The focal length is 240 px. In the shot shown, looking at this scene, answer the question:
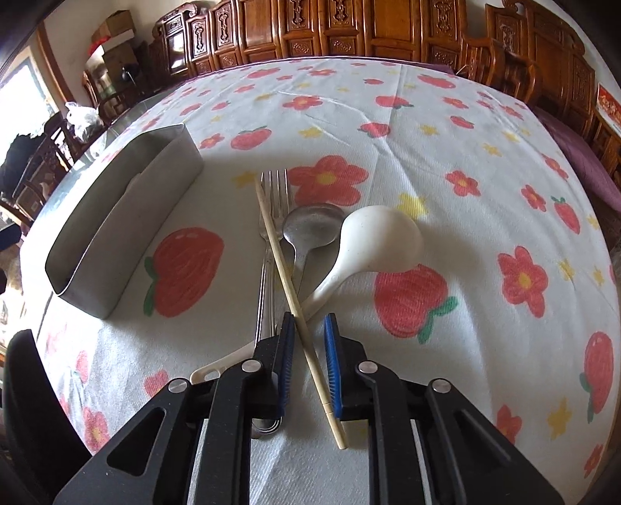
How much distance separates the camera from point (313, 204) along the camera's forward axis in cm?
17.7

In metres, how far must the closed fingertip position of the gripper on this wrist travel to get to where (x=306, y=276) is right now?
0.034

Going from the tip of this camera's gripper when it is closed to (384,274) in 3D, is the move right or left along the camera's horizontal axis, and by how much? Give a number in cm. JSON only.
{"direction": "right", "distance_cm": 4.5}

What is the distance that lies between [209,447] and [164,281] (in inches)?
6.01

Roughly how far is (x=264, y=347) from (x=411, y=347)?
0.080 m

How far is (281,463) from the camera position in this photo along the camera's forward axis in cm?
9.4

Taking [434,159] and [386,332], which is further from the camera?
[434,159]

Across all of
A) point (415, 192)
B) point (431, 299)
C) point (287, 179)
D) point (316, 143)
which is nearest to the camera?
point (431, 299)

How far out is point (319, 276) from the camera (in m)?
0.148

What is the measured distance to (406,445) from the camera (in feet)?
0.145

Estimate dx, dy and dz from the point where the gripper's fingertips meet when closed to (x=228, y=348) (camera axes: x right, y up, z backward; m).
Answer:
(-0.049, -0.016, -0.003)

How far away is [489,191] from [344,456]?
0.231m

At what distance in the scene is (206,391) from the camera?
0.236ft

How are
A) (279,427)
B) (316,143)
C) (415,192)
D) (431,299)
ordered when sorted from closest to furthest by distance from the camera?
(279,427) < (431,299) < (415,192) < (316,143)

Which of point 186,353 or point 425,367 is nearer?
point 425,367

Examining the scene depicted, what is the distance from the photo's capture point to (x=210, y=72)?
3.526 feet

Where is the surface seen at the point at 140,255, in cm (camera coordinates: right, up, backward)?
(-15.2, 0.6, -17.7)

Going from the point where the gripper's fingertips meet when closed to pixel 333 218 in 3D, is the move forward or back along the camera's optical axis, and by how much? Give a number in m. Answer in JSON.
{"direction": "forward", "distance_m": 0.036}

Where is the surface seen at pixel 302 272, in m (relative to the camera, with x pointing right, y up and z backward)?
(-0.004, -0.007, -0.150)

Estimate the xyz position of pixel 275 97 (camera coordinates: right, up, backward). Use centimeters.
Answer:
(-5.2, 25.9, -31.0)

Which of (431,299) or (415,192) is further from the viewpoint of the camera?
(415,192)

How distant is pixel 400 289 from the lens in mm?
136

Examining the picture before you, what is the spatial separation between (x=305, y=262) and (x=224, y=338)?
7.1cm

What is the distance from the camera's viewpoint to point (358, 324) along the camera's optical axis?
0.425ft

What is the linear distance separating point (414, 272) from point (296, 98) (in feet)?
1.004

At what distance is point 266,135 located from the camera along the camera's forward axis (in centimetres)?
24.4

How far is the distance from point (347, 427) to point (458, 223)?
15.5 cm
